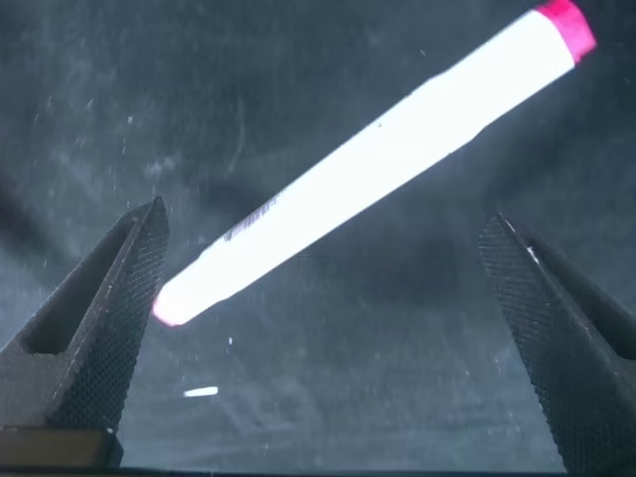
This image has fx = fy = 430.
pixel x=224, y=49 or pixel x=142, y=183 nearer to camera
pixel x=224, y=49
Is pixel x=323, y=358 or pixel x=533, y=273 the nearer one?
pixel x=533, y=273
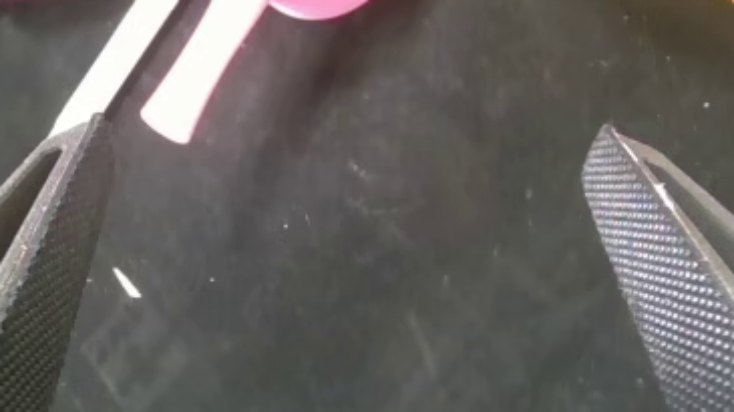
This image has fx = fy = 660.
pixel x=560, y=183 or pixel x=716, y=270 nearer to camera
pixel x=716, y=270
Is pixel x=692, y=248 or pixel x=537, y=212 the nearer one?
pixel x=692, y=248
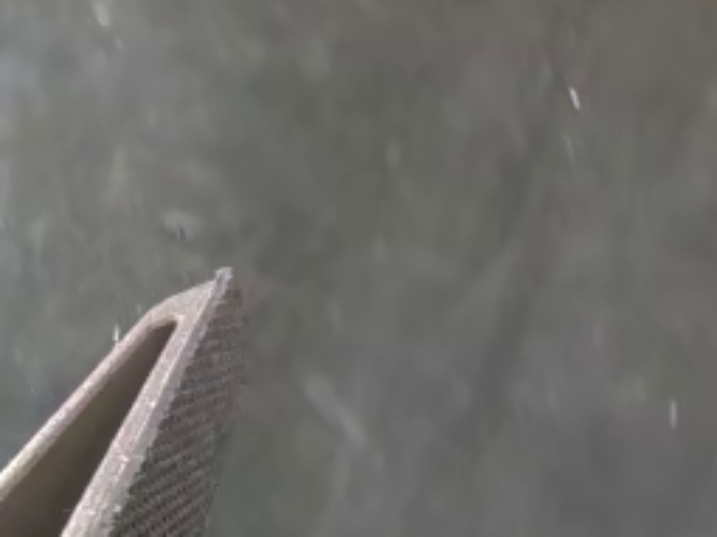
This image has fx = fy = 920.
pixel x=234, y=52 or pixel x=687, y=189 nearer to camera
pixel x=687, y=189
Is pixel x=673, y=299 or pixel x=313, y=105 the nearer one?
pixel x=673, y=299
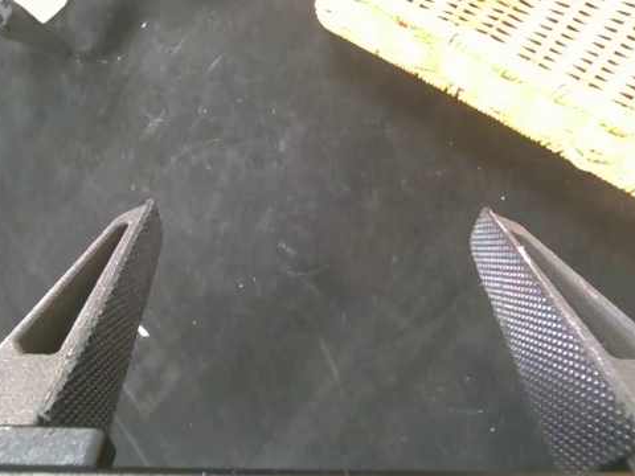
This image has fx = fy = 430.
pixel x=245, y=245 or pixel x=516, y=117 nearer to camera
pixel x=516, y=117
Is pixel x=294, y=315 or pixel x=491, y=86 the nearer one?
pixel x=491, y=86
